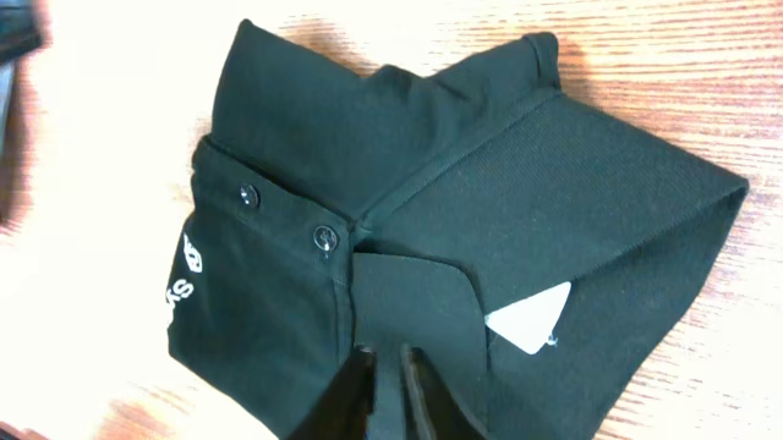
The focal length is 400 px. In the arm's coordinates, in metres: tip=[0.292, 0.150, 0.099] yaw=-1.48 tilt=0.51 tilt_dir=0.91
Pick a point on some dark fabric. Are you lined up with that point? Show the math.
Dark fabric: at (491, 193)
Going straight down, the gripper lands at: (459, 286)
Error right in the image ≈ 0.012 m
Error up in the image ≈ 0.040 m
Image right, in the arm's axes = (cos(yaw), sin(yaw)) = (cos(-1.48), sin(-1.48)) = (0.091, -0.996)
Image up, in the arm's axes = (-sin(yaw), cos(yaw)) = (0.996, 0.091)
Move = error right × image right + error up × image up = 0.012 × (0.091, -0.996) + 0.040 × (0.996, 0.091) = (0.041, -0.008) m
Goal = tip + move = (0.292, 0.150) + (0.041, -0.008) = (0.333, 0.142) m
Length of the move = √(0.041² + (-0.008)²) = 0.042 m
Lined up (within 0.02 m)? 0.042 ≥ 0.02, so no
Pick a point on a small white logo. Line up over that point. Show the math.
Small white logo: at (191, 252)
Going straight down, the gripper lands at: (459, 286)
Error right in the image ≈ -0.154 m
Error up in the image ≈ 0.004 m
Image right, in the arm's axes = (cos(yaw), sin(yaw)) = (cos(-1.48), sin(-1.48)) = (0.091, -0.996)
Image up, in the arm's axes = (-sin(yaw), cos(yaw)) = (0.996, 0.091)
Move = error right × image right + error up × image up = -0.154 × (0.091, -0.996) + 0.004 × (0.996, 0.091) = (-0.010, 0.154) m
Goal = tip + move = (0.292, 0.150) + (-0.010, 0.154) = (0.282, 0.304) m
Length of the move = √((-0.010)² + 0.154²) = 0.154 m
Lined up already (within 0.02 m)? 0.154 ≥ 0.02, so no
